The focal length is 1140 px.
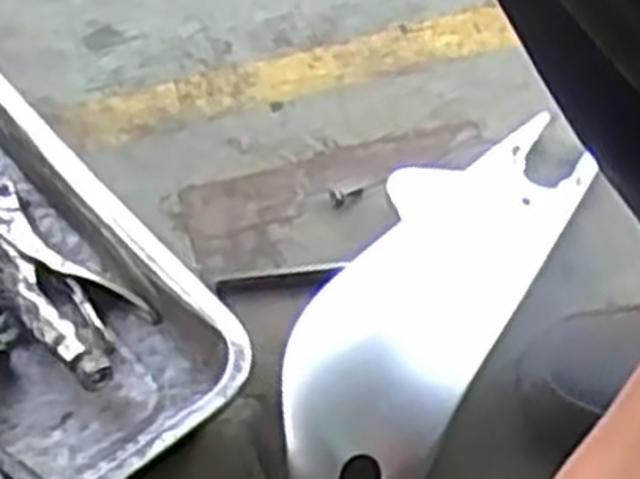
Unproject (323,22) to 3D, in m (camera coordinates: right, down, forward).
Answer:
(0.003, -0.162, 0.847)

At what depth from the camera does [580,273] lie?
2.184ft

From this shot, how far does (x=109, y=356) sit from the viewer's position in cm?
66.1

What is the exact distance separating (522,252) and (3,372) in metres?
0.306

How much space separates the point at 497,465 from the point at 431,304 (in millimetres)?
107

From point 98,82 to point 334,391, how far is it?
1.092 feet

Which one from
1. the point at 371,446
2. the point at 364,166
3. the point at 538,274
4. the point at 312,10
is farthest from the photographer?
the point at 312,10

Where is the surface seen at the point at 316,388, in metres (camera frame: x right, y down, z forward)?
(-0.002, 0.078, 0.608)

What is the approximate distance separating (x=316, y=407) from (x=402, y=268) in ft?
0.331

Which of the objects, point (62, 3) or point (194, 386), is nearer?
point (194, 386)

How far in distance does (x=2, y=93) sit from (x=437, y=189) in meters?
0.296

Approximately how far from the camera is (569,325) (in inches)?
24.33

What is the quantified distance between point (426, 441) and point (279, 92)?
0.306 m

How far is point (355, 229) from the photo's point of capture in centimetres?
72.6

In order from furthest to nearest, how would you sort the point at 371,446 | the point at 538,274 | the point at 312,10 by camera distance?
1. the point at 312,10
2. the point at 538,274
3. the point at 371,446

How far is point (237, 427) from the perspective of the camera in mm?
634

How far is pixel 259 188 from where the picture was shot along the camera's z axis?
74.9 centimetres

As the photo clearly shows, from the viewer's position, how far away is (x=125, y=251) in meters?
0.681

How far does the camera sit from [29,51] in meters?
0.844

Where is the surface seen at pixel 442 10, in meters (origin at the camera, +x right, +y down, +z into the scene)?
(0.092, -0.173, 0.849)

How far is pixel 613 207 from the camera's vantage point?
2.285 feet

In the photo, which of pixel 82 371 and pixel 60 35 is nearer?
pixel 82 371

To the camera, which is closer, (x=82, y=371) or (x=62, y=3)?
(x=82, y=371)
